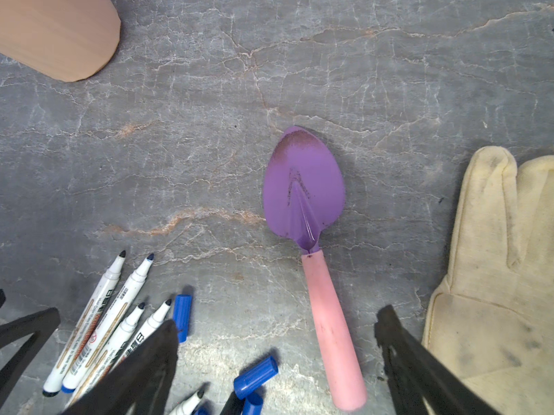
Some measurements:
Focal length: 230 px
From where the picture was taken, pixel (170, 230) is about 8.9 inches away.
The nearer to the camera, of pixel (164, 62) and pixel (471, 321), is pixel (471, 321).
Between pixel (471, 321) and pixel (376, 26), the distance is 10.1 inches.
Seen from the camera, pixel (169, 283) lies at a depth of 8.6 inches.
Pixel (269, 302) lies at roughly 7.9 inches from the camera.
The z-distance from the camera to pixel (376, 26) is 8.9 inches.
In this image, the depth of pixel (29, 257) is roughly 9.6 inches.
